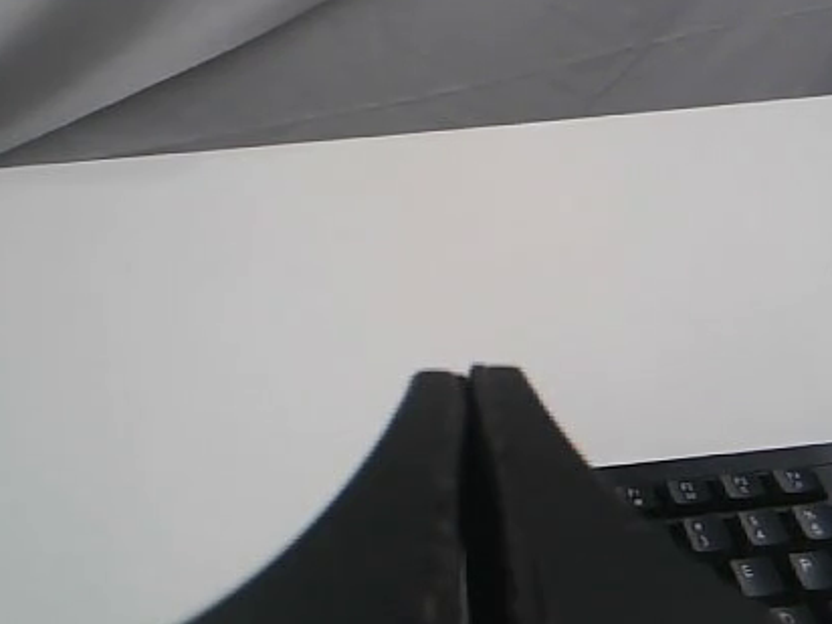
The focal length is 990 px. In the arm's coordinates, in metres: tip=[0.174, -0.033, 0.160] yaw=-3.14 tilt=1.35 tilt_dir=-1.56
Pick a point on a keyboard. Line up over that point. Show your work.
Keyboard: pixel (824, 554)
Going straight down, the gripper lands: below the image
Gap right in the image ≈ 0.113 m
Gap up in the image ≈ 0.131 m
Image right, in the arm's axes = (cos(yaw), sin(yaw)) = (cos(-3.14), sin(-3.14)) = (-1.000, -0.002)
Image up, in the arm's axes = (-sin(yaw), cos(yaw)) = (0.002, -1.000)
Move = gap right * image right + gap up * image up = 0.113 * (-1.000, -0.002) + 0.131 * (0.002, -1.000) = (-0.113, -0.131) m
Target = tip + move = (0.174, -0.033) + (-0.113, -0.131) = (0.061, -0.164) m
Distance to move = sqrt((-0.113)^2 + (-0.131)^2) = 0.173 m
Already lined up (within 0.02 m)? 0.173 >= 0.02, so no
